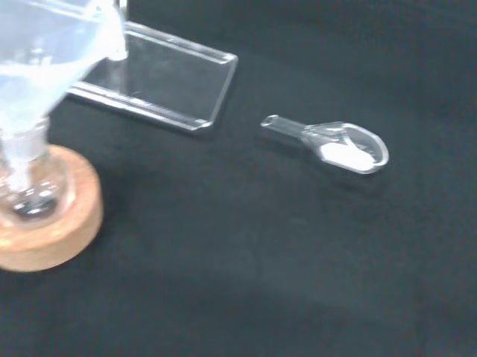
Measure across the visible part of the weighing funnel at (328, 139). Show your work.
True span ≈ 11.2 cm
Opposite edges: (264, 119), (388, 159)
Span in pixels = √((388 − 264)² + (159 − 119)²) = 130 px
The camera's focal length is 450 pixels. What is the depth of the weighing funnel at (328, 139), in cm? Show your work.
Distance = focal length × true span / span in pixels = 450 × 11.2 / 130 = 38.8 cm
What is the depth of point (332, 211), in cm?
35.3
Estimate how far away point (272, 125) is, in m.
0.394
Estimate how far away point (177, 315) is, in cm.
28.8
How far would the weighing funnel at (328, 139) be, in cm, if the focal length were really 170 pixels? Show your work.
Distance = focal length × true span / span in pixels = 170 × 11.2 / 130 = 14.6 cm
